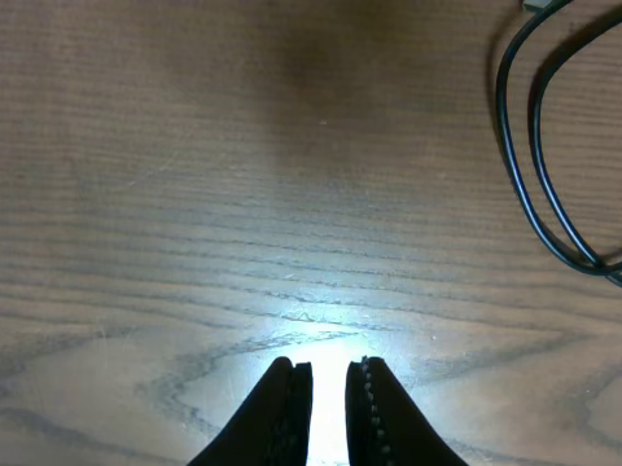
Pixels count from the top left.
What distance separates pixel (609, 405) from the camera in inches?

8.3 inches

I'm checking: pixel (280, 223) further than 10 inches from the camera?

no

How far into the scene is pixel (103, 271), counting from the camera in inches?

7.8 inches

